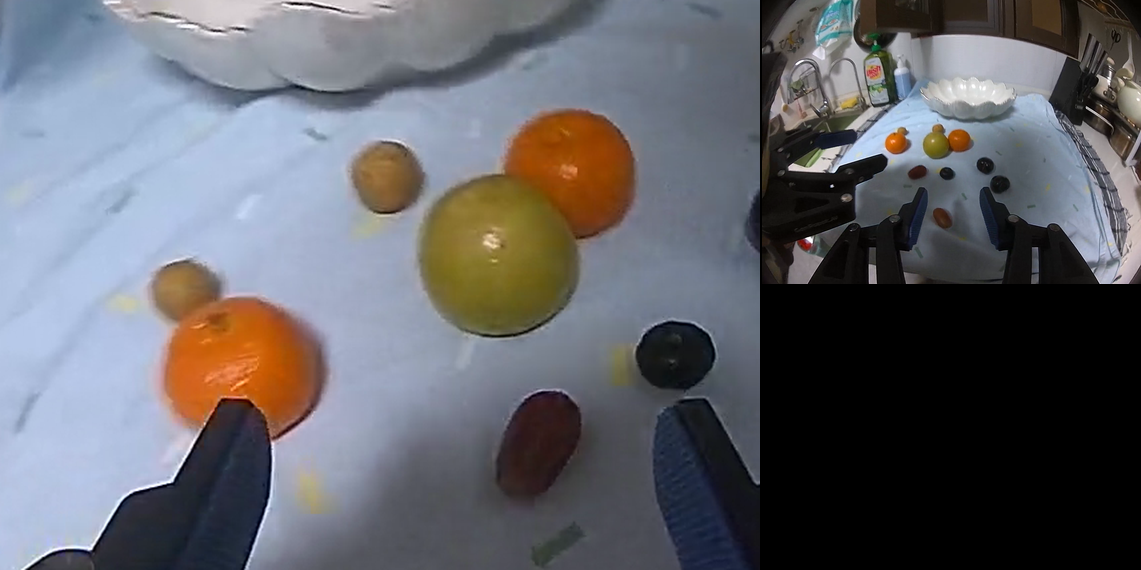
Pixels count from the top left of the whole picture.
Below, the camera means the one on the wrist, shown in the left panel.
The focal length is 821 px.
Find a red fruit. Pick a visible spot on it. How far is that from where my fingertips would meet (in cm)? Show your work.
Where the fingertips would meet: at (459, 418), depth ≈ 13.1 cm
Red fruit: at (538, 442), depth ≈ 20.8 cm
Ahead = object depth - fingertip depth = 20.8 - 13.1 = 7.7 cm
Right of the fingertips ≈ 2.1 cm
Down from the fingertips ≈ 2.8 cm
Total distance = √(ahead² + right² + down²) = √(7.7² + 2.1² + 2.8²) = 8.5 cm
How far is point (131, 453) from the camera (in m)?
0.234
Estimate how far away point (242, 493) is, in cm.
10.1
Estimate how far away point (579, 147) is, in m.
0.267
